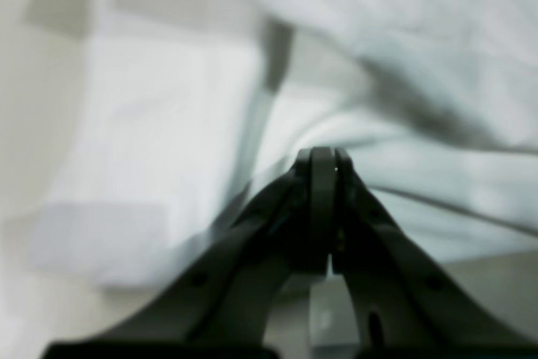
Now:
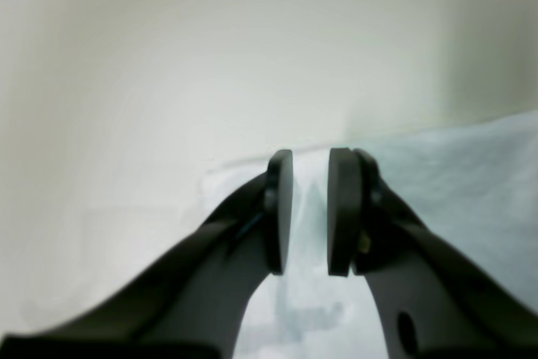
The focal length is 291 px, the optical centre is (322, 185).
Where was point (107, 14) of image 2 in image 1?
out of view
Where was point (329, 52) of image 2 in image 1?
out of view
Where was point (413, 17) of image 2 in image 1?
out of view
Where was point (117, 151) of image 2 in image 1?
out of view
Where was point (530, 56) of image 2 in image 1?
out of view
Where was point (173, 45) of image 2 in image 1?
out of view
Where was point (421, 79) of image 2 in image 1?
out of view
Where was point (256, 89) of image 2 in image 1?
out of view
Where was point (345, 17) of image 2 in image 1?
out of view
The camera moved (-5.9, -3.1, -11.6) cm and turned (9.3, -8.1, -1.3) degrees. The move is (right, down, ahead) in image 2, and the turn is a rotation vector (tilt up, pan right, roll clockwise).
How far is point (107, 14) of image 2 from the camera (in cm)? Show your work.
Match in image 1: out of view, so can't triangulate
Depth ≈ 19.1 cm
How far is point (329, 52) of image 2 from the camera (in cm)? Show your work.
Match in image 1: out of view, so can't triangulate
Depth ≈ 20.3 cm
